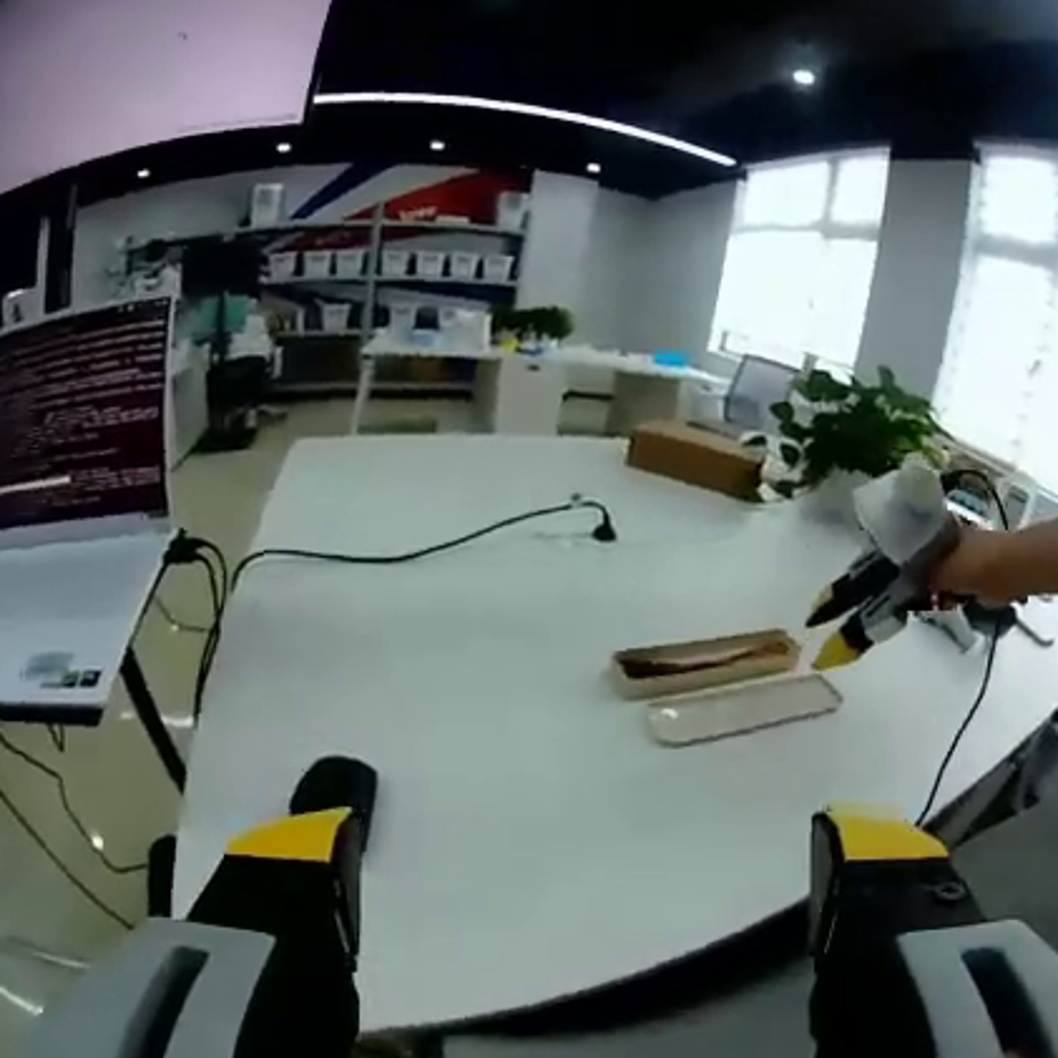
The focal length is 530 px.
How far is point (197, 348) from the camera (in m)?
3.025
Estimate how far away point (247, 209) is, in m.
3.816
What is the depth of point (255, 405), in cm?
365.8
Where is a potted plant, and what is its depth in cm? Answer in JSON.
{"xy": [845, 433], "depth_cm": 108.5}
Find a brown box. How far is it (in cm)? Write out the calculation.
Pixel: (679, 451)
Edges: (630, 436), (758, 475)
Span in pixels = sqrt((758 - 630)^2 + (475 - 436)^2) = 134 px
Physical span: about 30.0 cm
Depth = focal length * physical span / span in pixels = 530 * 30.0 / 134 = 118.7 cm
